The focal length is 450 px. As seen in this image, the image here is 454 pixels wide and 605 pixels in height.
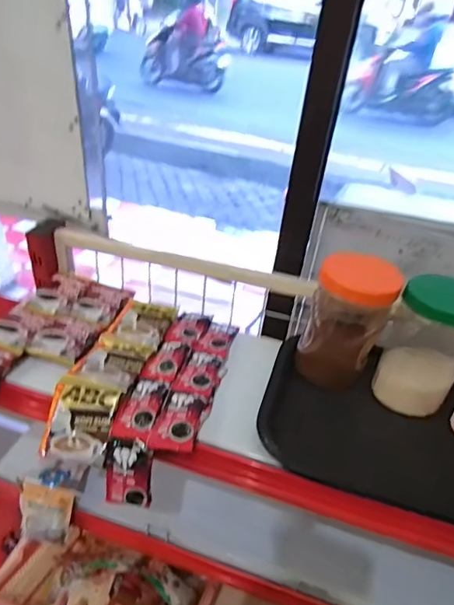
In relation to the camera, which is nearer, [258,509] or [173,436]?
[173,436]

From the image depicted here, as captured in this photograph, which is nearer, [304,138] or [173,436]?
[173,436]

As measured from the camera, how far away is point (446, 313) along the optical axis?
0.558 metres

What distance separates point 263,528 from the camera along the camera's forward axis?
0.688 metres

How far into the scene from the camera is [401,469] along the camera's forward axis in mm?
605

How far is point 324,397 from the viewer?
70.0 cm

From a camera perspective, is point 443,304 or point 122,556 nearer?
point 443,304

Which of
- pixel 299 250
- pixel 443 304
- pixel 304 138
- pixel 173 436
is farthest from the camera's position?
pixel 299 250

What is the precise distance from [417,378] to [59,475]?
0.556 metres

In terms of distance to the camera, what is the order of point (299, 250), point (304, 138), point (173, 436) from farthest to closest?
point (299, 250), point (304, 138), point (173, 436)

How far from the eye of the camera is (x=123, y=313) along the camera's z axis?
691 millimetres

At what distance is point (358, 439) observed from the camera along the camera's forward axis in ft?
2.150

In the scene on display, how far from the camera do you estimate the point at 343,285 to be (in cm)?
56.5

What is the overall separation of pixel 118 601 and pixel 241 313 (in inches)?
20.70

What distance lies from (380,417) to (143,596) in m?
0.505

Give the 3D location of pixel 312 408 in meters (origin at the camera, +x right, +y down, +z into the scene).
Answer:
(0.133, 0.174, 0.703)

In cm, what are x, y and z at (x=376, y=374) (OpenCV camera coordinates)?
(20.3, 10.6, 63.0)

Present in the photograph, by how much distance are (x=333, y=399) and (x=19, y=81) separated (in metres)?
0.692

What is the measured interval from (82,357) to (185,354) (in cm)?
14.2

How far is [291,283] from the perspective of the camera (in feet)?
2.351

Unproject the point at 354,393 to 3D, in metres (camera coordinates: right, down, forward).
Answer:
(0.189, 0.144, 0.680)

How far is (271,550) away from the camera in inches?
26.44

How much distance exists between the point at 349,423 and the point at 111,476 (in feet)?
1.183
